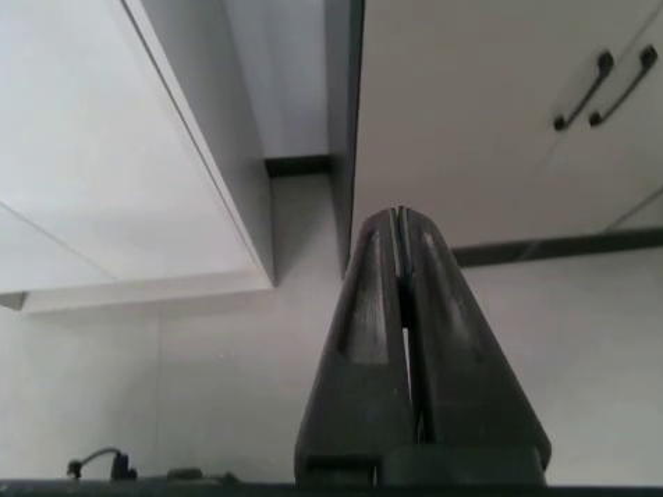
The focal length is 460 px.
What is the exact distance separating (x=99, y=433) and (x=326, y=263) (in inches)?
23.29

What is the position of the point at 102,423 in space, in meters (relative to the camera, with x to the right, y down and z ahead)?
(-0.473, 0.364, 0.978)

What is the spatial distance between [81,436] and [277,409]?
403 mm

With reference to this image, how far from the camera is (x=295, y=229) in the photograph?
1.105m

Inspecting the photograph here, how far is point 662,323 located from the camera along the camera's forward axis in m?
1.049

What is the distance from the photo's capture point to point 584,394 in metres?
1.011

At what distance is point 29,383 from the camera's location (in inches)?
39.41

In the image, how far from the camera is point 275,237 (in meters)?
1.086

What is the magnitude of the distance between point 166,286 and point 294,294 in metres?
0.285

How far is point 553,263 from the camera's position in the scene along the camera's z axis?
3.567 feet

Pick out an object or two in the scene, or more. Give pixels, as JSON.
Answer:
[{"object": "white cabinet", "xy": [48, 138]}]

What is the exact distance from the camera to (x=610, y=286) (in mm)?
1070

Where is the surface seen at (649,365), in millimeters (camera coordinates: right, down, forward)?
(759, 280, 1026)

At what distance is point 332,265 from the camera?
3.533 ft

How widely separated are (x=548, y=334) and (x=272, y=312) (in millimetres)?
649
